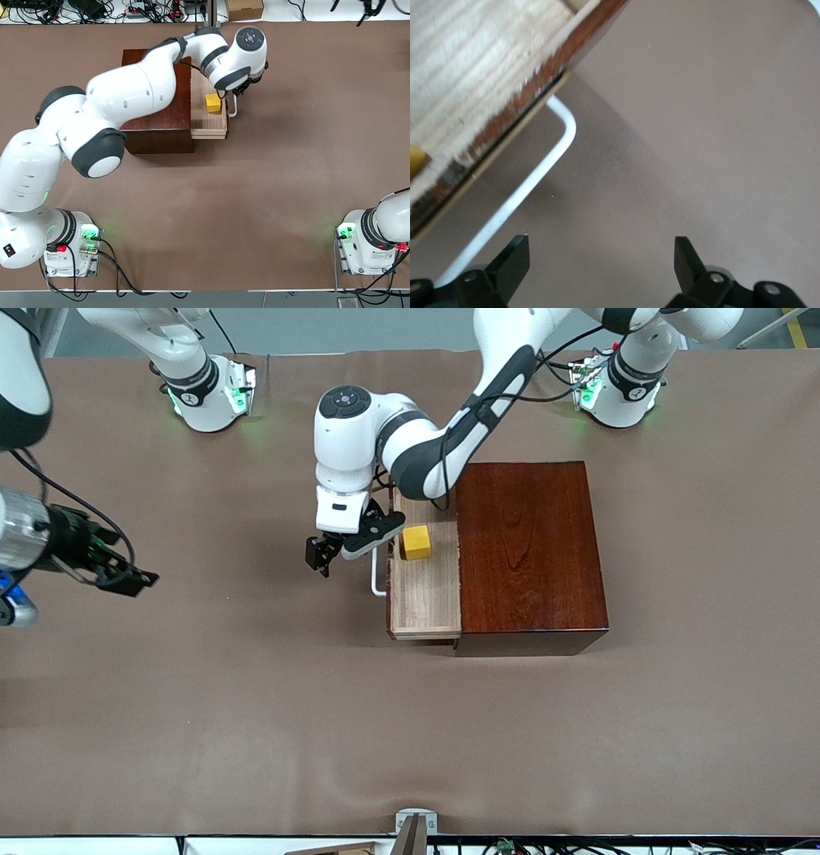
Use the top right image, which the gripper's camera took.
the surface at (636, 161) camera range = 13.3 inches
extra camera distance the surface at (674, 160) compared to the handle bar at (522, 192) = 2.2 inches
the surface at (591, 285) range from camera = 12.7 inches
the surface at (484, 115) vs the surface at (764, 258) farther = the surface at (764, 258)
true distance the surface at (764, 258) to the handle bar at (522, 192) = 15.2 inches
